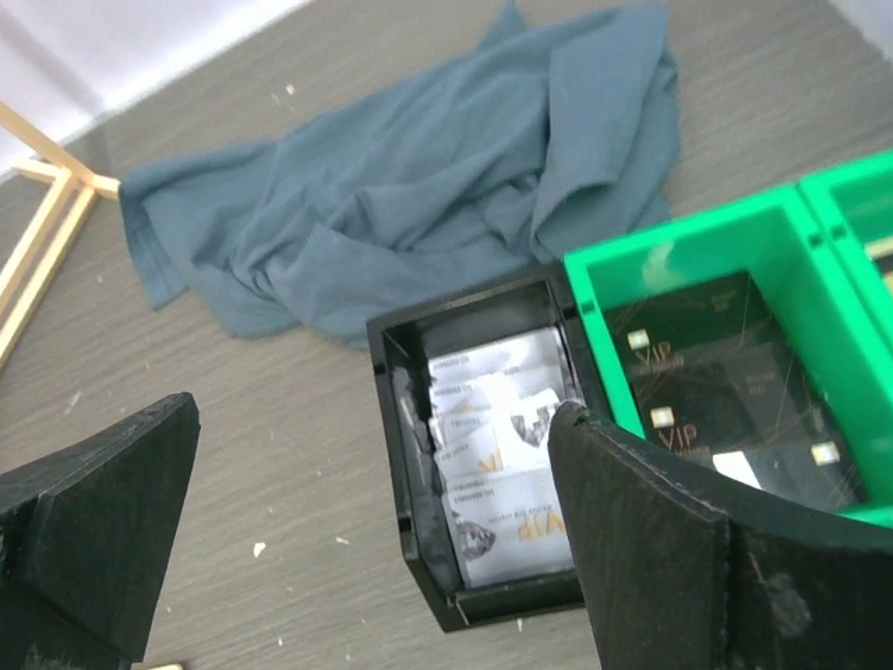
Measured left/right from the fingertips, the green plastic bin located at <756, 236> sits twenty-one centimetres to the right.
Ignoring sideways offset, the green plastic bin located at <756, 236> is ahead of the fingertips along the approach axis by seventeen centimetres.
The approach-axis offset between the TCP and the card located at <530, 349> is seventeen centimetres.
